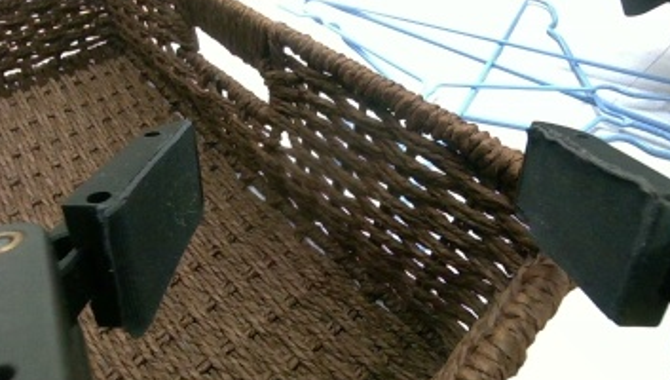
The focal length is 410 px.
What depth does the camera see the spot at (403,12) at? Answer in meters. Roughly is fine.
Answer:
0.44 m
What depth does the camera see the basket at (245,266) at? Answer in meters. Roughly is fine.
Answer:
0.22 m
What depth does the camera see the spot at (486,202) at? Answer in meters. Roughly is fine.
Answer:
0.14 m
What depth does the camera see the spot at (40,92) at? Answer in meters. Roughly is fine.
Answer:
0.31 m
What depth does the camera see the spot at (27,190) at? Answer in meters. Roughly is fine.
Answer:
0.25 m
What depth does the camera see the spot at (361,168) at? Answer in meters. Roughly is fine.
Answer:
0.18 m
